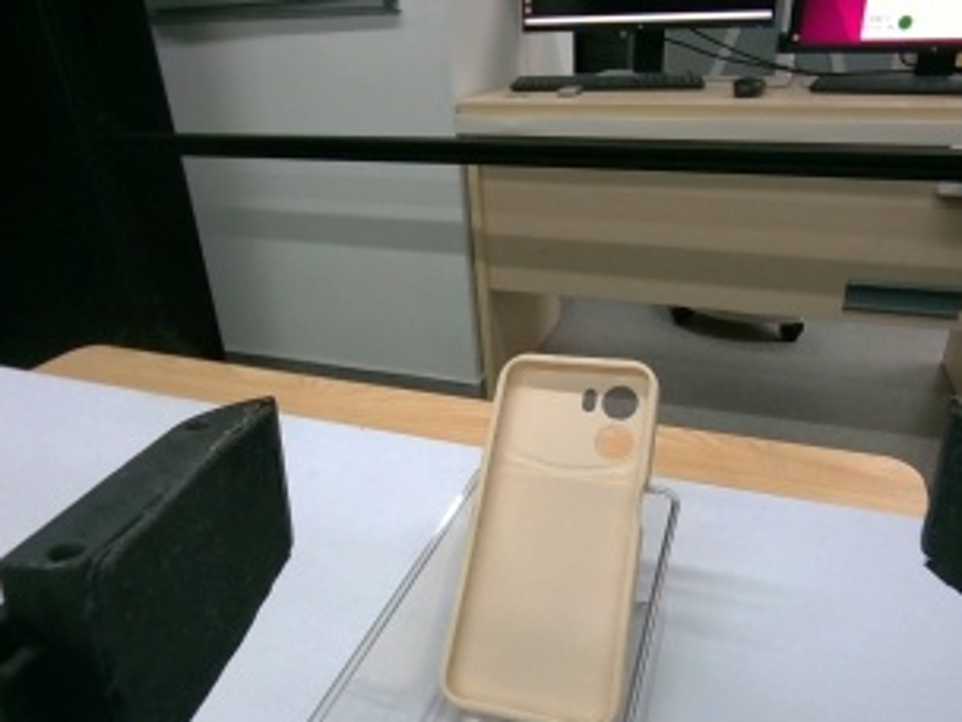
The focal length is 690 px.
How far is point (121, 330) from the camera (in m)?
1.549
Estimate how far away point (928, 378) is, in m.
1.857
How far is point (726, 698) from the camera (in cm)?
30.2
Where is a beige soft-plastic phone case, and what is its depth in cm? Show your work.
Pixel: (536, 647)
Edges: (528, 721), (572, 359)
Apparent span = √((572 - 528)² + (721 - 359)²) = 365 px
Physical span ≈ 16.7 cm
Depth = focal length × physical span / apparent span = 690 × 16.7 / 365 = 31.6 cm
